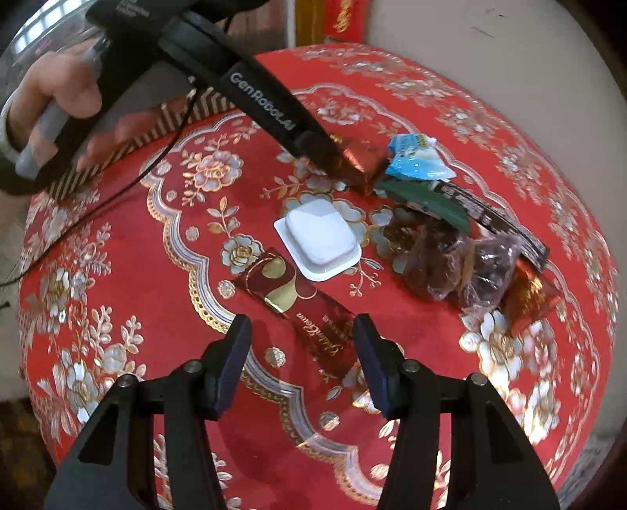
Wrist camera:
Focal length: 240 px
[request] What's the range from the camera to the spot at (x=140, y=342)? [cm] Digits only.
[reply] 12.8
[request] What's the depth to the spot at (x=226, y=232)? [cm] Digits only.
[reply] 16.4
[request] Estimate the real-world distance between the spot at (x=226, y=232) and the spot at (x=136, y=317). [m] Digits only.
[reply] 0.090
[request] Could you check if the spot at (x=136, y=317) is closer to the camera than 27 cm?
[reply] yes
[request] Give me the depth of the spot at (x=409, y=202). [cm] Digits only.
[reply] 11.2
